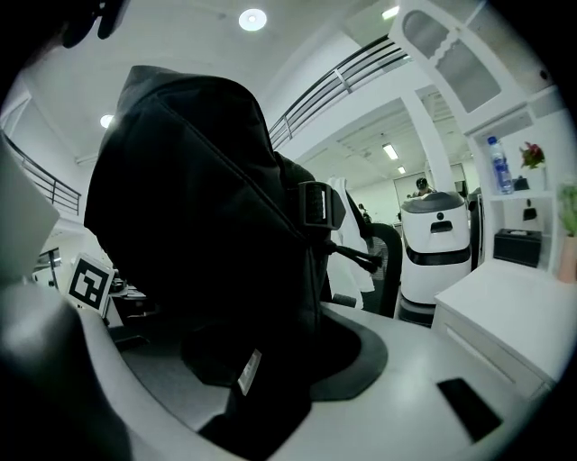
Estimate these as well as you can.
camera-to-surface at (286,138) minus camera-to-surface at (335,126), in m? Tell me briefly.
=> Looks like 0.95 m.
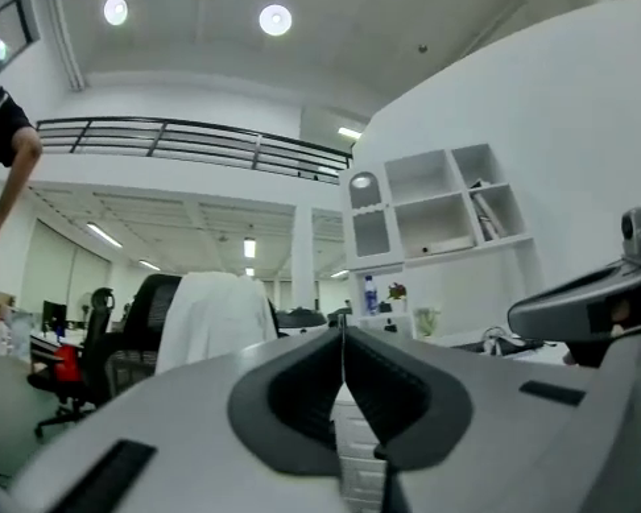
camera-to-surface at (350,96) minus camera-to-surface at (300,325), in m? Tell me briefly.
=> Looks like 2.16 m.
